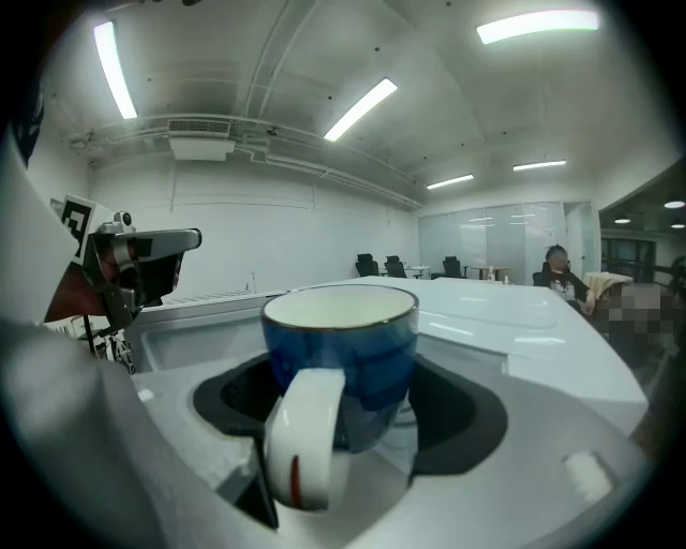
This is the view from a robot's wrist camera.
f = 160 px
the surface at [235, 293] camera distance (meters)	1.85
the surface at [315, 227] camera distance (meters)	3.50
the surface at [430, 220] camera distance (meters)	5.27
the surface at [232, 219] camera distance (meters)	2.51
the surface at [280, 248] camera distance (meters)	3.08
